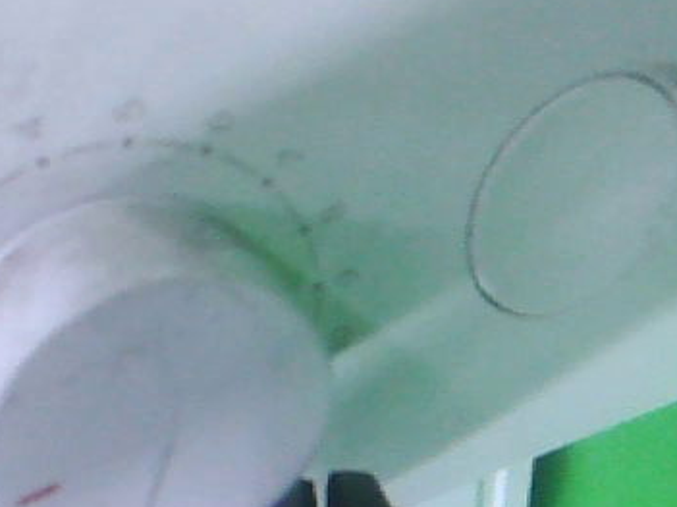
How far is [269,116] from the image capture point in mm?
98

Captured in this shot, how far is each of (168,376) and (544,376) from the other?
0.067m

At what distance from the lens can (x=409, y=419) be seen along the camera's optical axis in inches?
5.11

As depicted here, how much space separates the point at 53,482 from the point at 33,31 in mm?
42

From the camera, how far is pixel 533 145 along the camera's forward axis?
0.376ft

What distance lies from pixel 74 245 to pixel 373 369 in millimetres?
47

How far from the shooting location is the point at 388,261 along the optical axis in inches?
4.49

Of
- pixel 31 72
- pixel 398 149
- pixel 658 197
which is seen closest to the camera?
pixel 31 72

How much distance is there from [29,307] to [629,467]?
0.478 feet

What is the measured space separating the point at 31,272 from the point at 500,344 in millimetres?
66

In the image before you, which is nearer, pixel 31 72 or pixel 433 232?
pixel 31 72

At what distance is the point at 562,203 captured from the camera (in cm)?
12.1

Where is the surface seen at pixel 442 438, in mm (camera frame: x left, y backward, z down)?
(-15, -135, 26)

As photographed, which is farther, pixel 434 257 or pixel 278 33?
pixel 434 257

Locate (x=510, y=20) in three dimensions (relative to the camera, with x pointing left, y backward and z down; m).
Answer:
(-0.018, -0.106, -0.025)

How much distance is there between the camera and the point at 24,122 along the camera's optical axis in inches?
3.44

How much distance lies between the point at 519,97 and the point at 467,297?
1.04 inches

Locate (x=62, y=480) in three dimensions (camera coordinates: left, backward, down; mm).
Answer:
(26, -91, 22)

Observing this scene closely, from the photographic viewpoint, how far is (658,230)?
0.132 metres

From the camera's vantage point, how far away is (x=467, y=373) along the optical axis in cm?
13.0

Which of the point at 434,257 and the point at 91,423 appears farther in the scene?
the point at 434,257

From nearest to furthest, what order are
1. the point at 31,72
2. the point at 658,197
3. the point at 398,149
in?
the point at 31,72, the point at 398,149, the point at 658,197

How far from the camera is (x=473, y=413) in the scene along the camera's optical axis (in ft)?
0.444
